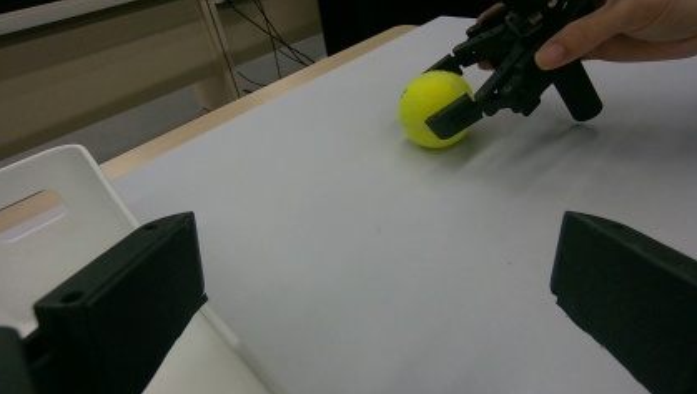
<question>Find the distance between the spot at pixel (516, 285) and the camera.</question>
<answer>0.220 metres.</answer>
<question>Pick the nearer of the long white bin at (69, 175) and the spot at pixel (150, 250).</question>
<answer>The spot at pixel (150, 250).</answer>
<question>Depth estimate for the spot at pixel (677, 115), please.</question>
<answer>0.340 metres.</answer>
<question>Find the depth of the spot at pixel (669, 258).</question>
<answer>0.063 metres.</answer>
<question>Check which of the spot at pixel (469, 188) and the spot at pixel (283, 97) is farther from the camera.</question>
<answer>The spot at pixel (283, 97).</answer>
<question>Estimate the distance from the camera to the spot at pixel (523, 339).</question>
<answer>0.193 metres.</answer>
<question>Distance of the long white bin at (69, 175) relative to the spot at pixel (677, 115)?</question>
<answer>0.512 metres.</answer>
